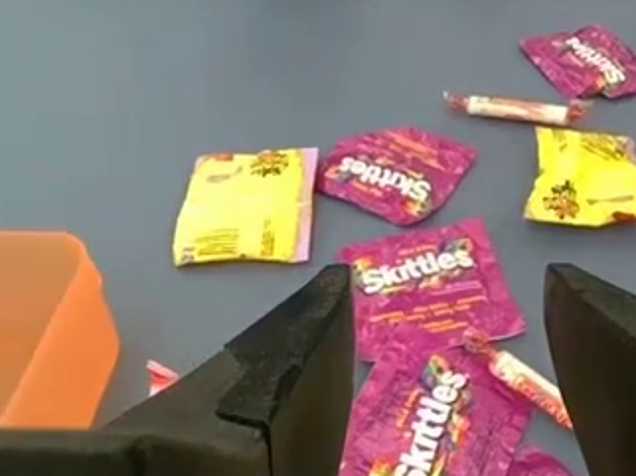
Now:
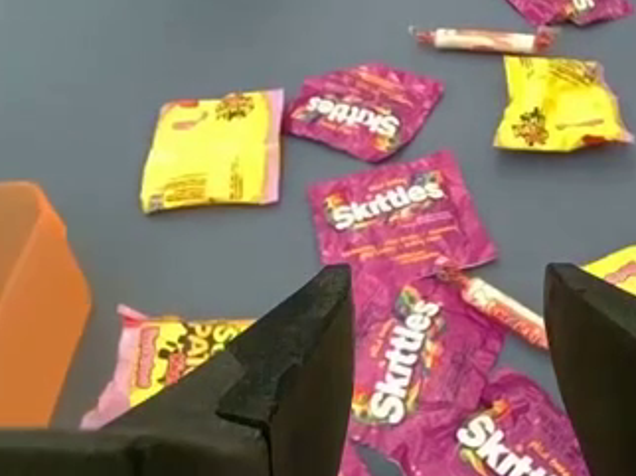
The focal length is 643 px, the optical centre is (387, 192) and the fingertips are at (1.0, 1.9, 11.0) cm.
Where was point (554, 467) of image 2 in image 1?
out of view
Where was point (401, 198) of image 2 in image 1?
[431, 265]
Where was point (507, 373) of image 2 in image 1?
[533, 452]
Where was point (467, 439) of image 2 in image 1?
out of view
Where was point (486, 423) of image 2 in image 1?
out of view
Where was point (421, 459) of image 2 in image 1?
out of view
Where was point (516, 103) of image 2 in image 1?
[547, 175]
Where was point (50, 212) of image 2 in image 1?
[88, 263]
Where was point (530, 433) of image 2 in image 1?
out of view
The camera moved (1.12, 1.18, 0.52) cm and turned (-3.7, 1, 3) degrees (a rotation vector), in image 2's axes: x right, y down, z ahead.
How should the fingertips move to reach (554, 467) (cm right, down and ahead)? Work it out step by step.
In image 1: out of view, so can't triangulate
Estimated depth ≈ 23.9 cm
Right of the camera = (x - centre x) * depth / focal length = (554 - 387) * 23.9 / 643 = 6.2 cm
Down from the camera = (y - centre y) * depth / focal length = (467 - 192) * 23.9 / 643 = 10.2 cm
Offset = (right, down, depth) - fingertips = (6.2, 10.2, 23.9) - (1.0, 1.9, 11.0) = (5.2, 8.3, 12.9) cm
Between the fingers? no
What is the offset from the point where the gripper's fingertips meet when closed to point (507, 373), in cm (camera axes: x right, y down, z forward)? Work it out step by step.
In image 1: (533, 452)
Lens distortion: small
Without the rotation = (533, 452) rotated by (3.7, -1, -3) degrees = (530, 397)
Parallax in y = 397 - 373 = 24 px
Pixels from centre = 397 - 192 = 205 px
Depth = (focal length * move down - pixels from centre * move ahead) / parallax = (643 * 1.18 - 205 * 0.52) / 24 = (758.74 - 106.6) / 24 = 652.14 / 24 = 27.2 cm
Right of the camera = (x - centre x) * depth / focal length = (507 - 387) * 27.2 / 643 = 5.1 cm
Down from the camera = (y - centre y) * depth / focal length = (373 - 192) * 27.2 / 643 = 7.7 cm
Offset = (right, down, depth) - fingertips = (5.1, 7.7, 27.2) - (1.0, 1.9, 11.0) = (4.1, 5.8, 16.2) cm
Between the fingers? no
